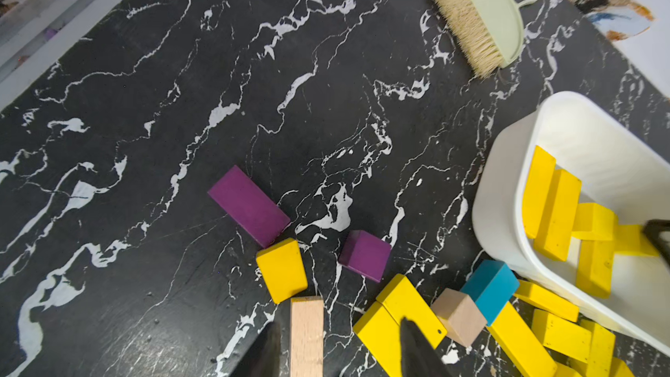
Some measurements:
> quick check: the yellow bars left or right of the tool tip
right
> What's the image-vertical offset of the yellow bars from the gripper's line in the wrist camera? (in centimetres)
down by 14.8
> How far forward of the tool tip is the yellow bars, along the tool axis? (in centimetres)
9.2
